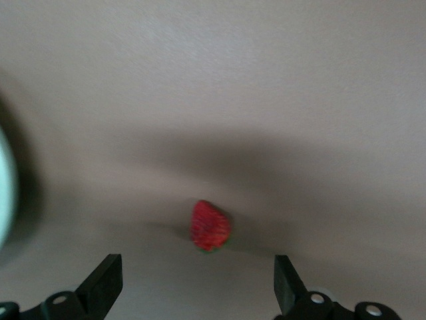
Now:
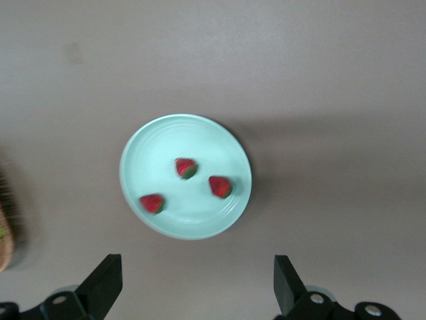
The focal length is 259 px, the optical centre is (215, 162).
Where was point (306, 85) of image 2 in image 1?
[163, 65]
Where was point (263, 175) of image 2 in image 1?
[64, 205]
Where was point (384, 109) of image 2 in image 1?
[282, 150]
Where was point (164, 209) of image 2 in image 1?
out of view
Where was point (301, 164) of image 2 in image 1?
[132, 203]
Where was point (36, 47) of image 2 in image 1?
out of view
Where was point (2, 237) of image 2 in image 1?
out of view
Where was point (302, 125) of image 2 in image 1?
[144, 136]
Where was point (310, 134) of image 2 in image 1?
[155, 156]
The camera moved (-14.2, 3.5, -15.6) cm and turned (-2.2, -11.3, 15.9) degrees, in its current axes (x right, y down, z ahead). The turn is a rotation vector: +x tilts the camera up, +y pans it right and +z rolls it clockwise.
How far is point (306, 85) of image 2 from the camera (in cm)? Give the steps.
Same point in image 1: (163, 65)
Lens distortion: small
With the camera's turn undone = (163, 65) rotated by (2.2, 11.3, -15.9) degrees = (188, 67)
Shift in x = 188 − 306 = -118 px
Pixels from centre = 188 − 215 = -27 px
Depth = (focal length × move right − pixels from centre × move ahead) / shift = (259 × (-14.2) − (-27) × (-15.6)) / (-118) = (-3677.8 − 421.2) / (-118) = -4099 / (-118) = 34.7 cm
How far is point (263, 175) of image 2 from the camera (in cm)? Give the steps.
Same point in image 1: (64, 205)
Lens distortion: small
With the camera's turn undone = (64, 205) rotated by (2.2, 11.3, -15.9) degrees = (141, 221)
Shift in x = 141 − 263 = -122 px
Pixels from centre = 141 − 215 = -74 px
Depth = (focal length × move right − pixels from centre × move ahead) / shift = (259 × (-14.2) − (-74) × (-15.6)) / (-122) = (-3677.8 − 1154.4) / (-122) = -4832.2 / (-122) = 39.6 cm
